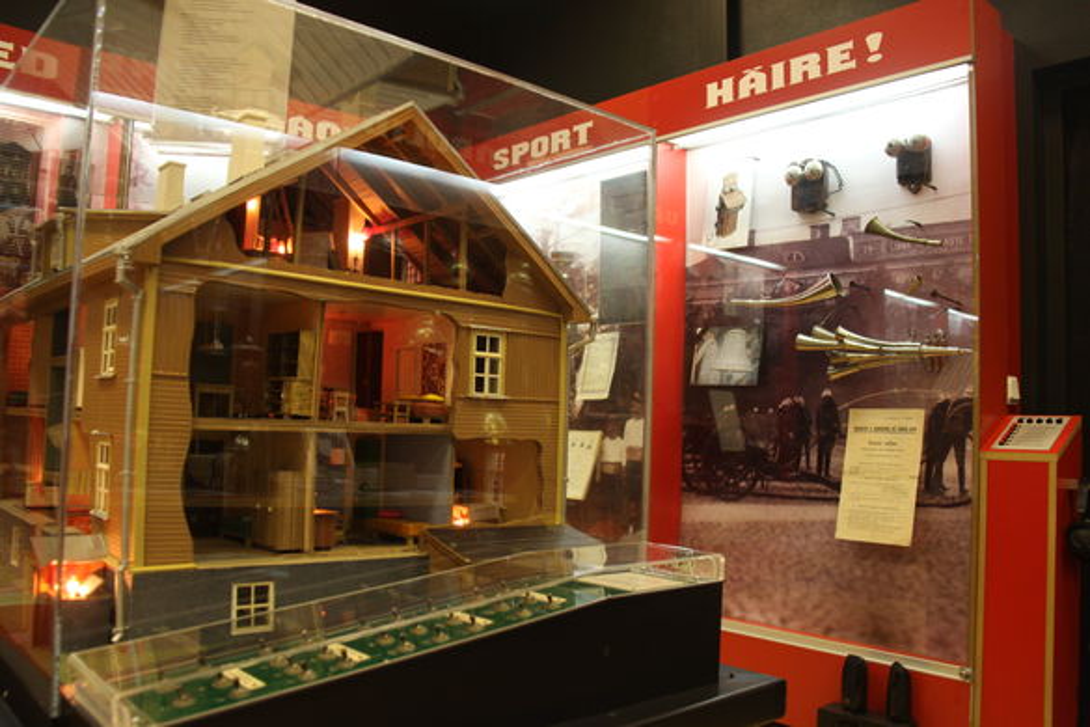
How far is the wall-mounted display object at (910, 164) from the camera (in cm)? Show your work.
Edge pixels: (905, 138), (918, 194)
Real span ~ 21.3 cm
Apparent span = sqrt((918 - 905)**2 + (194 - 138)**2) = 57 px
Focal length ~ 960 px
Distance from the camera = focal length * real span / apparent span = 960 * 21.3 / 57 = 358.7 cm
